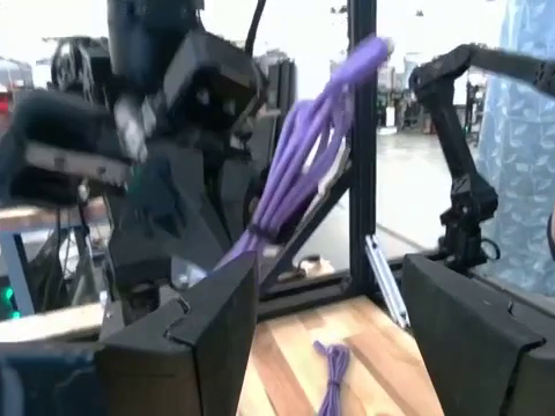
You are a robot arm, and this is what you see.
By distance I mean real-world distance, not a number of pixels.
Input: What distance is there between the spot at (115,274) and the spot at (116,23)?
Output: Somewhere around 352 millimeters.
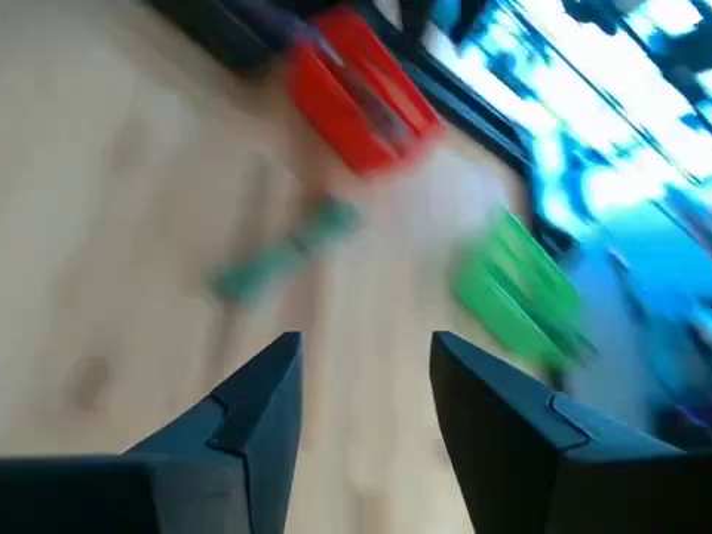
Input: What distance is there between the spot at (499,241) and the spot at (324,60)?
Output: Somewhere around 280 millimeters.
